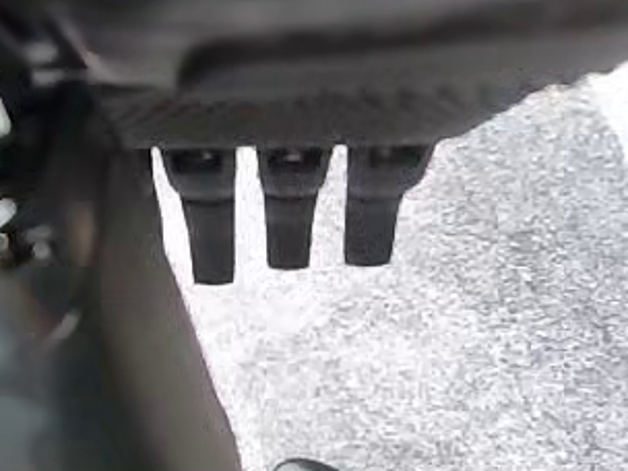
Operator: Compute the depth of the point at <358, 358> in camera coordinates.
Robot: Roughly 59 cm.
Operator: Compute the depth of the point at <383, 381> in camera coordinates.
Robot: Roughly 58 cm.
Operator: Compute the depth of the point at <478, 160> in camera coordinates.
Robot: Roughly 67 cm.
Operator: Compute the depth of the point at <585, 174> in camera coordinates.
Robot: Roughly 66 cm.
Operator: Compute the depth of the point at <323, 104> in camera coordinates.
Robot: Roughly 7 cm.
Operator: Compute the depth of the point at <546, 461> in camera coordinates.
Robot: Roughly 55 cm.
